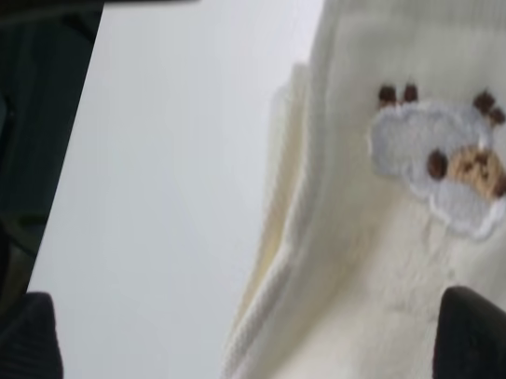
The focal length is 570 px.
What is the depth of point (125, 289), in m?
0.35
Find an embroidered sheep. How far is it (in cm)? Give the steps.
Position in the image: (440, 165)
Edge pixels: (413, 191), (487, 92)
Size in the image = sqrt((487 - 413)^2 + (191 - 92)^2) = 124 px
Real size: about 3.0 cm
Distance from the camera = focal length * real size / size in the image = 570 * 3.0 / 124 = 13.8 cm
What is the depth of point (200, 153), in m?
0.30
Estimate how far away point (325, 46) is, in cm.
15.4
